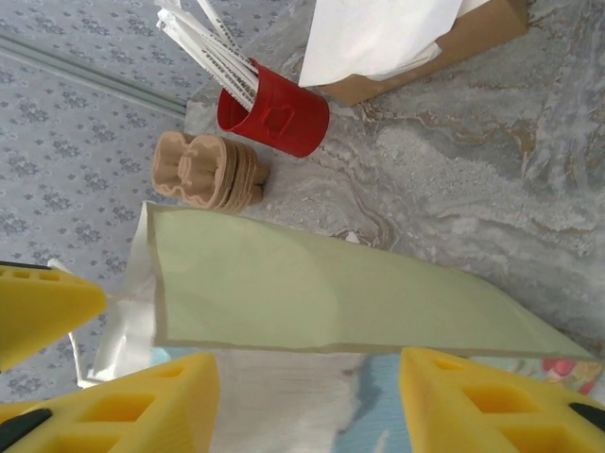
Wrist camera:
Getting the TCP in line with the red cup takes 0.018 metres left and 0.001 metres up.
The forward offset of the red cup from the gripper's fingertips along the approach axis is 0.393 metres.
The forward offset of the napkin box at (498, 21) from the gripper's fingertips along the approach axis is 0.278 metres.
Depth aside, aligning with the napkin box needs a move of 0.162 metres right and 0.097 metres up.
